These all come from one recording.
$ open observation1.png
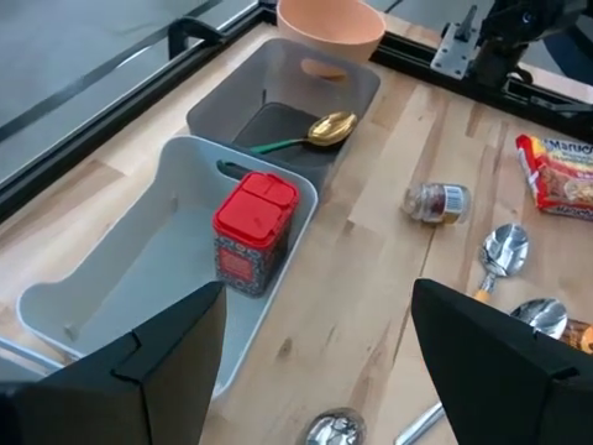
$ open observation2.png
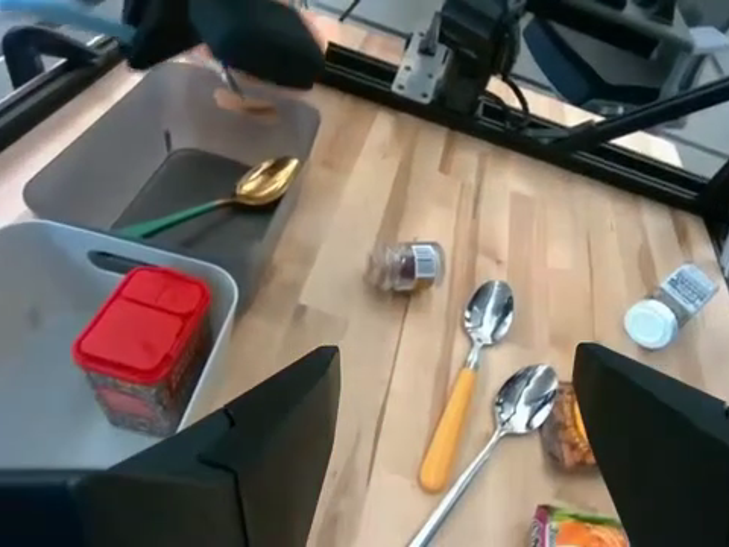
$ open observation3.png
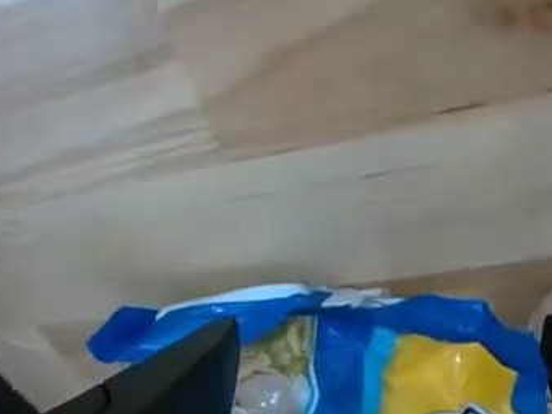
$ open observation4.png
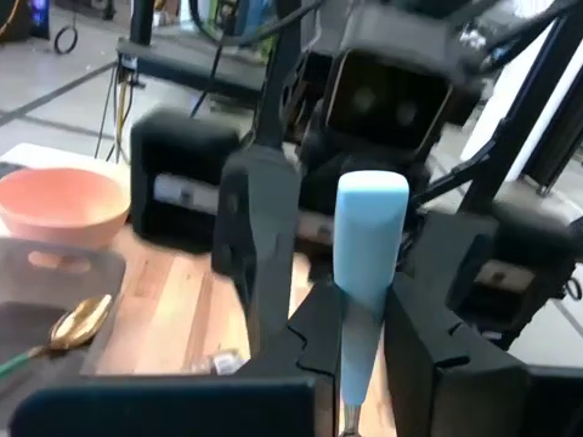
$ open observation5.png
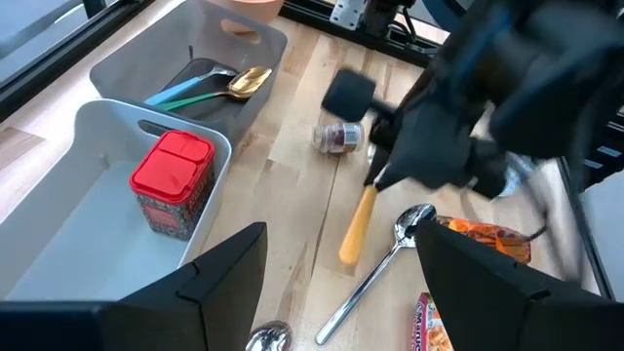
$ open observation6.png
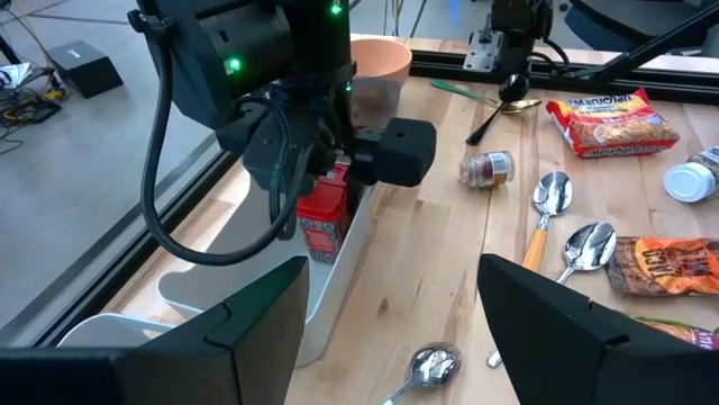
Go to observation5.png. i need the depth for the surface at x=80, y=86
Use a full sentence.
Along the camera's viewing axis, the surface at x=80, y=86 is 380 mm out.

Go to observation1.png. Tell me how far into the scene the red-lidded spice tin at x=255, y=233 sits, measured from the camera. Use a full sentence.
The depth of the red-lidded spice tin at x=255, y=233 is 283 mm.

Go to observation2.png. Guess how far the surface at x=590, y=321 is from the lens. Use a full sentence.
Relative to the camera, the surface at x=590, y=321 sits at a depth of 452 mm.

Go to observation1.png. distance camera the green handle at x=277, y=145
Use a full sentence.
The green handle at x=277, y=145 lies at roughly 443 mm from the camera.

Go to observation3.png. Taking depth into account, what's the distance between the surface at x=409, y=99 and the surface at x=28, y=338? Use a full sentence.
As the crow flies, the surface at x=409, y=99 to the surface at x=28, y=338 is 143 mm.

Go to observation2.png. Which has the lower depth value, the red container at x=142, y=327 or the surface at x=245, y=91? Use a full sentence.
Looking at the red container at x=142, y=327 and the surface at x=245, y=91, the camera sits closer to the red container at x=142, y=327.

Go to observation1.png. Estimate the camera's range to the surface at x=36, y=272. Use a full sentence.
Relative to the camera, the surface at x=36, y=272 sits at a depth of 328 mm.

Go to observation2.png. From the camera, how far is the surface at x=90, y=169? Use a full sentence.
Looking through the camera, the surface at x=90, y=169 is about 367 mm away.

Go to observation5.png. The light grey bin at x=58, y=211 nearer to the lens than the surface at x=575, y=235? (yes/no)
Yes

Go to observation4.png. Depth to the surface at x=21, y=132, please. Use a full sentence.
The camera's distance to the surface at x=21, y=132 comes out to 2687 mm.

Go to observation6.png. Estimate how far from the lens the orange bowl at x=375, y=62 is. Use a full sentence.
Seen from the camera, the orange bowl at x=375, y=62 lies at a depth of 653 mm.

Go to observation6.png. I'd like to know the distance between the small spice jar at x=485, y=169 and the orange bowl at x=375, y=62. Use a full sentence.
The orange bowl at x=375, y=62 lies at a distance from the small spice jar at x=485, y=169 of about 324 mm.

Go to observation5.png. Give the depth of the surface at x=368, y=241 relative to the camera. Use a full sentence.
From where the picture was taken, the surface at x=368, y=241 is about 357 mm away.

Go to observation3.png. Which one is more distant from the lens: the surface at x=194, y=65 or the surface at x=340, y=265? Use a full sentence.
For the surface at x=194, y=65 versus the surface at x=340, y=265, the deeper object is the surface at x=340, y=265.

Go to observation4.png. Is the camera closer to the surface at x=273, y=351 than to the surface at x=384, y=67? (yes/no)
Yes

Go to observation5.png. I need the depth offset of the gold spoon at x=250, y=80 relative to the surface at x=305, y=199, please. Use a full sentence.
The distance from the camera to the gold spoon at x=250, y=80 exceeds that to the surface at x=305, y=199 by 57 mm.

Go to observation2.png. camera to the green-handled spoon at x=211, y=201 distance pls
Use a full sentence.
The distance from the camera to the green-handled spoon at x=211, y=201 is 443 mm.

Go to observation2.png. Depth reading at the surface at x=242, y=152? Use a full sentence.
The surface at x=242, y=152 is at a depth of 480 mm.

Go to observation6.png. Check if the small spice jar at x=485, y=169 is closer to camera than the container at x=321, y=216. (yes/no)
No

